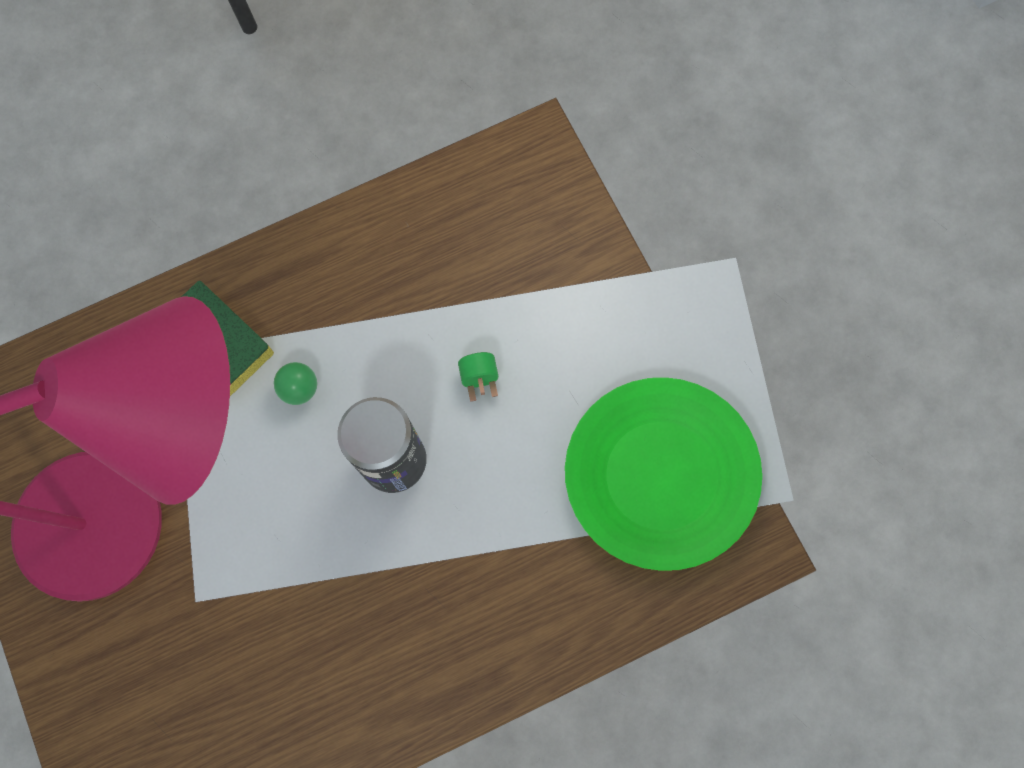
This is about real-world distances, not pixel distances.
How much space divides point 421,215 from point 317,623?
43.2 cm

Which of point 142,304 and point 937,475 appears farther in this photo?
point 937,475

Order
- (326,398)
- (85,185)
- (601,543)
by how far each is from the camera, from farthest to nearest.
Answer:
(85,185), (326,398), (601,543)

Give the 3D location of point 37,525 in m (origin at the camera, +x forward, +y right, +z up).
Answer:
(1.078, -0.462, -0.138)

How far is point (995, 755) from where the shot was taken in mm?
1578

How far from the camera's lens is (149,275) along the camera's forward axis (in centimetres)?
184.8

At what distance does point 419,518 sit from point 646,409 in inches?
9.71

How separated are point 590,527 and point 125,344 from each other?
1.617ft

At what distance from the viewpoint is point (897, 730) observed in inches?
62.75

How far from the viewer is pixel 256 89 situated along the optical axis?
6.353ft

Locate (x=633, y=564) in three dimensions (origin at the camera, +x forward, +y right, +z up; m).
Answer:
(1.035, 0.114, -0.169)

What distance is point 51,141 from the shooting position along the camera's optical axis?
6.323ft

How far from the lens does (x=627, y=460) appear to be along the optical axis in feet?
3.547

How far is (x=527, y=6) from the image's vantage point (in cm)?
195.7

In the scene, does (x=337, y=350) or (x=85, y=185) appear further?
(x=85, y=185)

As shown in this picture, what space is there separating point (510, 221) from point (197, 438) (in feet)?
1.750

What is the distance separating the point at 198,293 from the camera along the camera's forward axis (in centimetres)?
112.6
